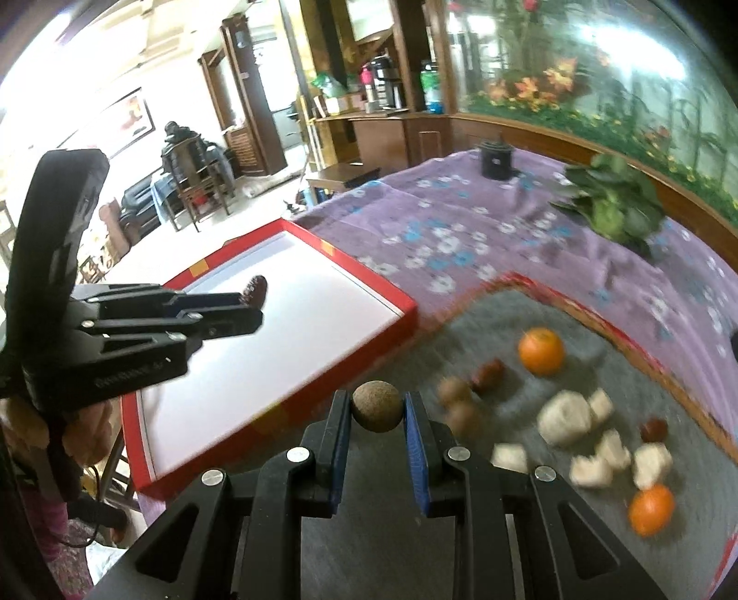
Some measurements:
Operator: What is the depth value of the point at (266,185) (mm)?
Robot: 2813
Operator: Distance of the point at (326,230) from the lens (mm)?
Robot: 369
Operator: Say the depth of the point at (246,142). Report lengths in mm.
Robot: 2995
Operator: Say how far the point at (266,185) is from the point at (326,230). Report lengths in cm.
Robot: 309.6
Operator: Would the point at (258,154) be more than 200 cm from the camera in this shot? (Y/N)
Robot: Y
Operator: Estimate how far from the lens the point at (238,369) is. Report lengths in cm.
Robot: 22.2
